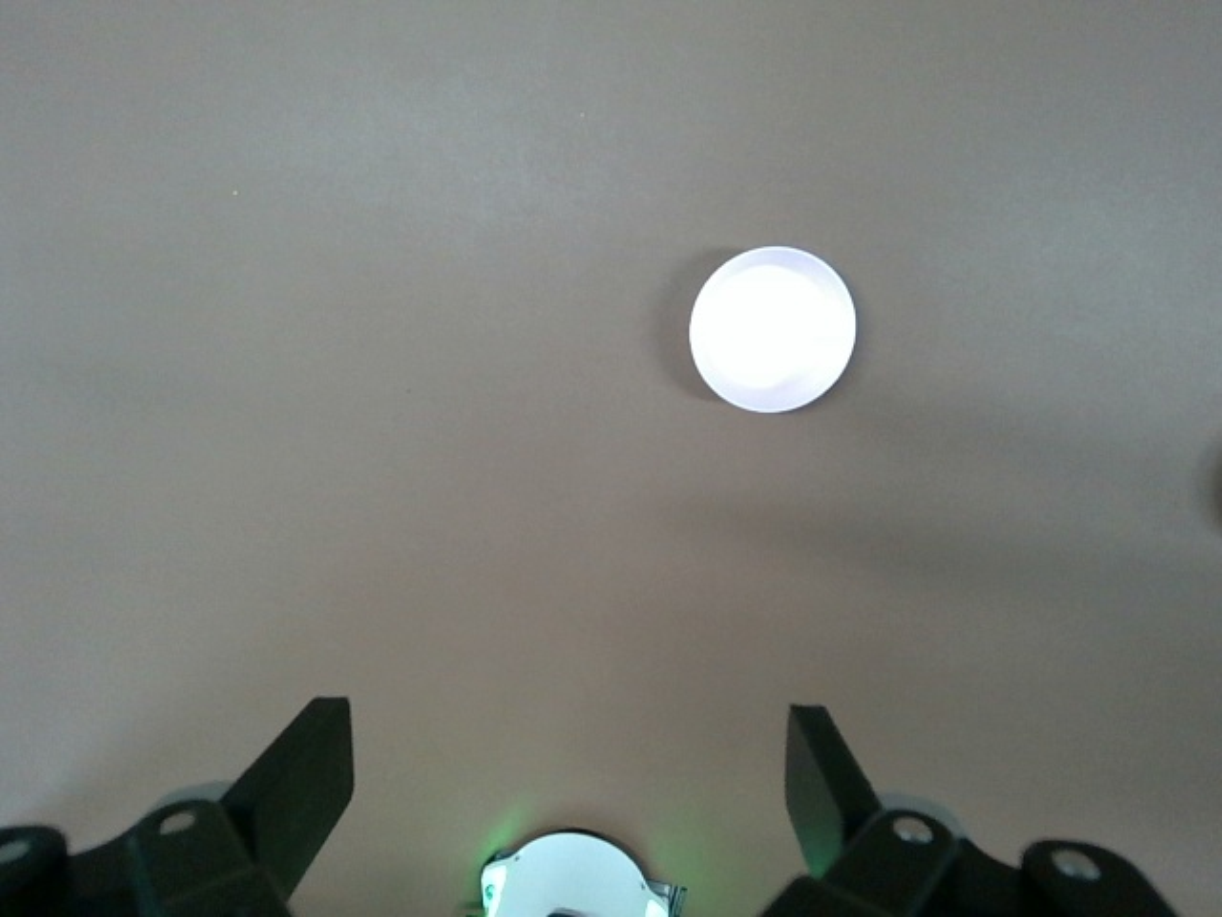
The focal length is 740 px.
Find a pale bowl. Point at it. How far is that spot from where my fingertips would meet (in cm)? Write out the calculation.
Where the fingertips would meet: at (570, 746), depth ~ 16.4 cm
Pale bowl: at (772, 331), depth ~ 58.1 cm
Forward = object depth - fingertip depth = 58.1 - 16.4 = 41.7 cm
Right of the fingertips ~ 13.2 cm
Down from the fingertips ~ -16.8 cm
Distance = sqrt(forward**2 + right**2 + down**2) = sqrt(41.7**2 + 13.2**2 + (-16.8)**2) = 46.9 cm
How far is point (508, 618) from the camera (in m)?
0.671
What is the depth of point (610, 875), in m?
0.692
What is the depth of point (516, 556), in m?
0.654
